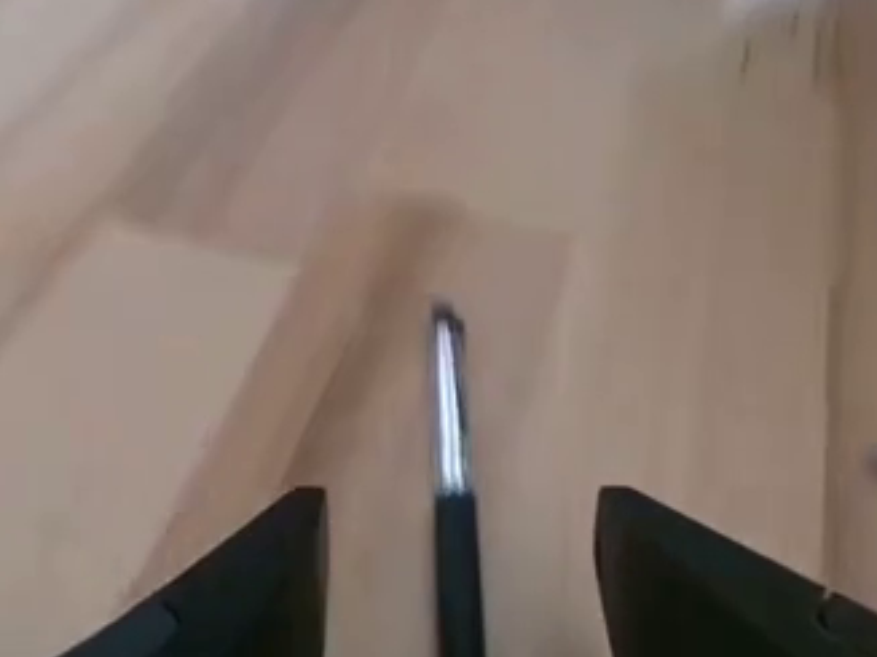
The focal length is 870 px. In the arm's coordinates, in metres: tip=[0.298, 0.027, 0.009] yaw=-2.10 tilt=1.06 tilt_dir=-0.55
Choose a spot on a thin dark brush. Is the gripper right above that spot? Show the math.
Thin dark brush: pixel (446, 427)
Where the gripper would land: (456, 591)
Gap right in the picture ≈ 0.000 m
Gap up in the picture ≈ 0.029 m
Picture right, in the arm's axes = (cos(yaw), sin(yaw)) = (cos(-2.10), sin(-2.10)) = (-0.505, -0.863)
Picture up, in the arm's axes = (-sin(yaw), cos(yaw)) = (0.863, -0.505)
Move = gap right × picture right + gap up × picture up = 0.000 × (-0.505, -0.863) + 0.029 × (0.863, -0.505) = (0.025, -0.015) m
New position = tip + move = (0.298, 0.027) + (0.025, -0.015) = (0.323, 0.012) m
Length of the move = √(0.025² + (-0.015)²) = 0.029 m
Lined up (within 0.02 m)? 0.029 ≥ 0.02, so no
